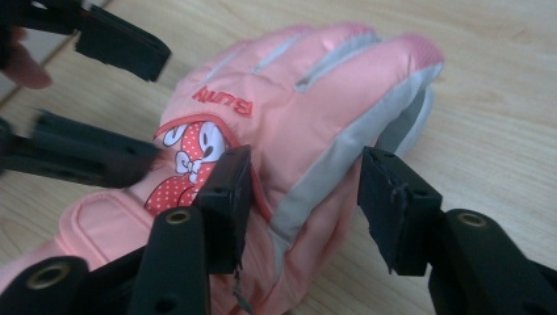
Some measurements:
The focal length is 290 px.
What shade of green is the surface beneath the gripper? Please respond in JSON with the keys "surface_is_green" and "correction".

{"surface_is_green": false, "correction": "The surface is not green; it is a light beige with a wood-grain look."}

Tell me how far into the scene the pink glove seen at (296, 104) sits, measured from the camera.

It's roughly 0.096 metres from the lens.

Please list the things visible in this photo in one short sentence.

A pink and grey padded glove with a cartoon design, black gripper fingers, and a light wood-patterned surface are visible.

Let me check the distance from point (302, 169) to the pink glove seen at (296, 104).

About 0.022 metres, straight-line.

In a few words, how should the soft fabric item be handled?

Grip it gently but securely.

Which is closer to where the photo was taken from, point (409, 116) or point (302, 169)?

Point (302, 169) is the nearer one.

